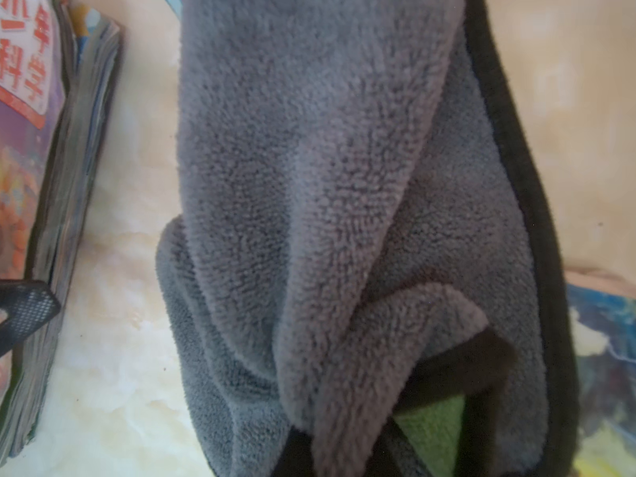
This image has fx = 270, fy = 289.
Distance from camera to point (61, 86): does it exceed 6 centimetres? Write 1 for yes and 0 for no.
1
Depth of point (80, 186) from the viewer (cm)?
14.5
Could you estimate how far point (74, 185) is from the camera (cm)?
14.2
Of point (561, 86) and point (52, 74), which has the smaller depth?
point (561, 86)
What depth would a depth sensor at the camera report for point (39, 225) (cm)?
13.8
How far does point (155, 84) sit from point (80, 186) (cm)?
6.6
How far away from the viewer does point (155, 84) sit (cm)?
12.9
